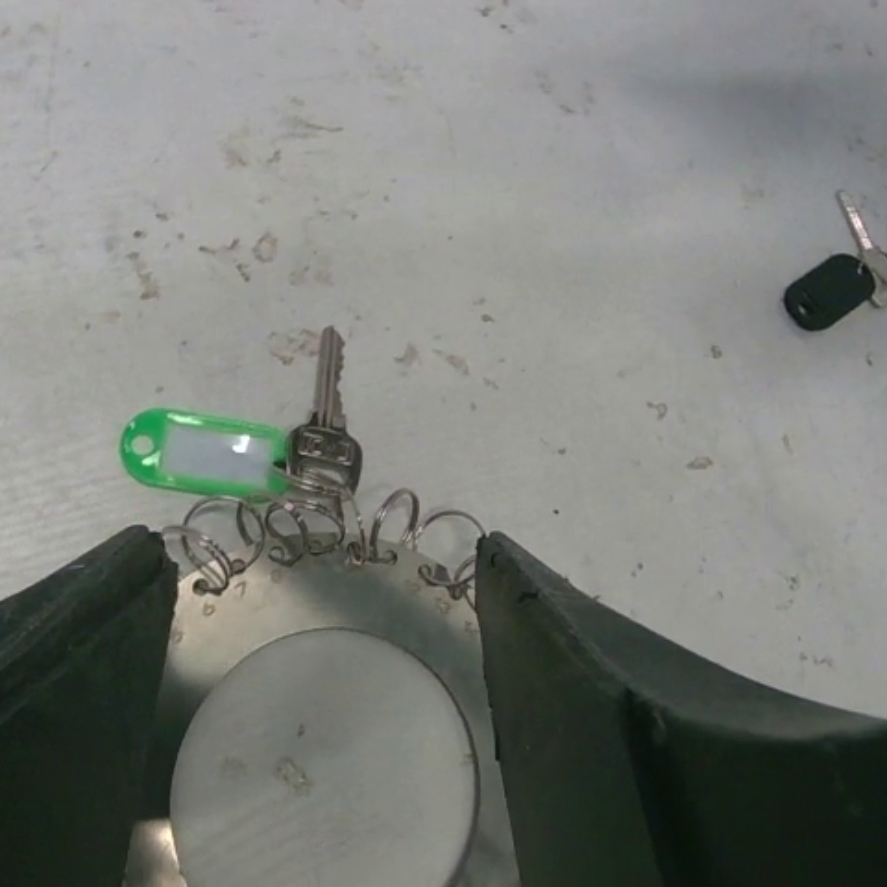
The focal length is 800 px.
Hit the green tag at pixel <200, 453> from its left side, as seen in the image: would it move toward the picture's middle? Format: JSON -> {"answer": "yes"}
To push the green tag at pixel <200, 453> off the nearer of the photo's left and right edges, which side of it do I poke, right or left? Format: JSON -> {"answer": "right"}
